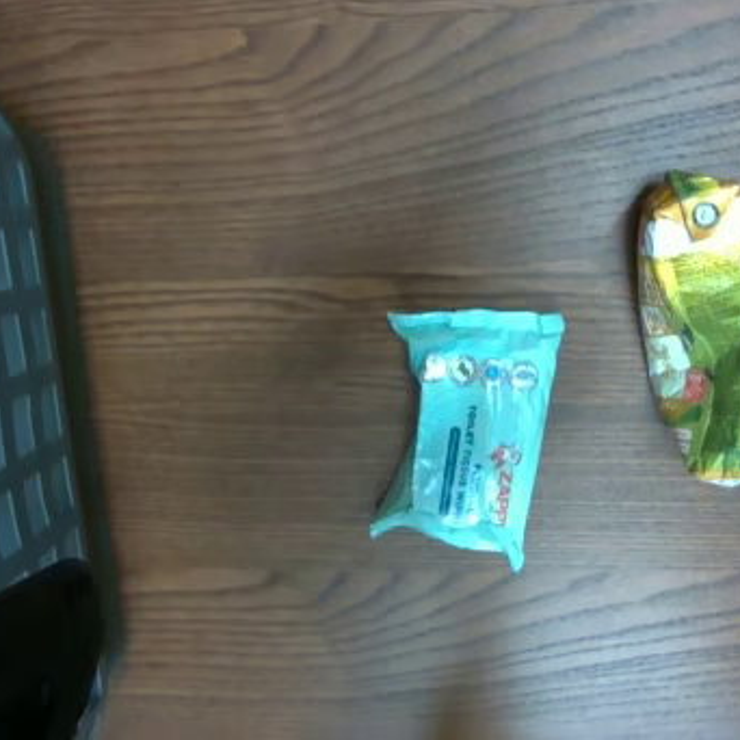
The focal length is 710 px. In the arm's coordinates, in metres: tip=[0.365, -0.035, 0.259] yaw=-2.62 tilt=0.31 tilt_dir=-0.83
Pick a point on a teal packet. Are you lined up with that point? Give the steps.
Teal packet: pixel (483, 351)
Going straight down, the gripper lands at: (493, 344)
Offset right in the image ≈ -0.004 m
Offset up in the image ≈ -0.003 m
Image right, in the arm's axes = (cos(yaw), sin(yaw)) = (cos(-2.62), sin(-2.62)) = (-0.867, -0.498)
Image up, in the arm's axes = (-sin(yaw), cos(yaw)) = (0.498, -0.867)
Move = offset right × image right + offset up × image up = -0.004 × (-0.867, -0.498) + (-0.003) × (0.498, -0.867) = (0.002, 0.005) m
New position = tip + move = (0.365, -0.035) + (0.002, 0.005) = (0.367, -0.030) m
Length of the move = √(0.002² + 0.005²) = 0.005 m
Lined up (within 0.02 m)? 0.005 < 0.02, so yes
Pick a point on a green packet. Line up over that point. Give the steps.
Green packet: pixel (708, 256)
Going straight down, the gripper lands at: (493, 344)
Offset right in the image ≈ 0.091 m
Offset up in the image ≈ 0.044 m
Image right, in the arm's axes = (cos(yaw), sin(yaw)) = (cos(-2.62), sin(-2.62)) = (-0.867, -0.498)
Image up, in the arm's axes = (-sin(yaw), cos(yaw)) = (0.498, -0.867)
Move = offset right × image right + offset up × image up = 0.091 × (-0.867, -0.498) + 0.044 × (0.498, -0.867) = (-0.057, -0.083) m
New position = tip + move = (0.365, -0.035) + (-0.057, -0.083) = (0.308, -0.118) m
Length of the move = √((-0.057)² + (-0.083)²) = 0.101 m
Lined up already (within 0.02 m)? 0.101 ≥ 0.02, so no
